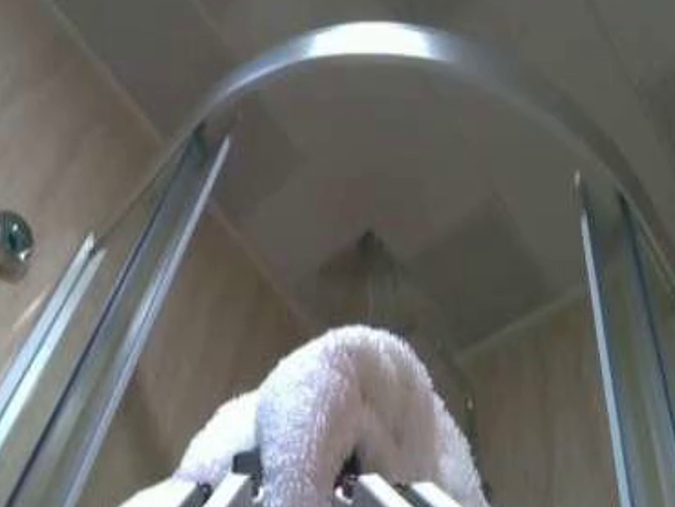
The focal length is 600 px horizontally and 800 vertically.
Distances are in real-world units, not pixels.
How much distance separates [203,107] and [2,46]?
55.7 centimetres

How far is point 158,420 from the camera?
3.854 ft

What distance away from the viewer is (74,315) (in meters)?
1.07

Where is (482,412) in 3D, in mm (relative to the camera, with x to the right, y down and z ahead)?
(331, 279, 1426)

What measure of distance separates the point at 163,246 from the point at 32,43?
29.13 inches

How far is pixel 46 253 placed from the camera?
111.7 centimetres

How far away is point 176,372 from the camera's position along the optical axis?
1.25 meters

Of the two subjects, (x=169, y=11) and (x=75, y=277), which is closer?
(x=75, y=277)

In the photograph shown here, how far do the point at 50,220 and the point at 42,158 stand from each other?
0.11 m

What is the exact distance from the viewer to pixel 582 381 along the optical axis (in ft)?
4.22

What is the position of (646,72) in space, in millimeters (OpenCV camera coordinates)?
(569, -252, 1187)

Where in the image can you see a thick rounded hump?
(341, 412)

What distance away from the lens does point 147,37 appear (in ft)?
4.35

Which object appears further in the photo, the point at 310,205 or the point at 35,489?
the point at 310,205

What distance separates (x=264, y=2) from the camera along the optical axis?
125.4 centimetres

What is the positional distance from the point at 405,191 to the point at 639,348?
2.262ft

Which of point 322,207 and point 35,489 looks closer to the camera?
point 35,489

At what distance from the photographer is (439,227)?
1.39 metres
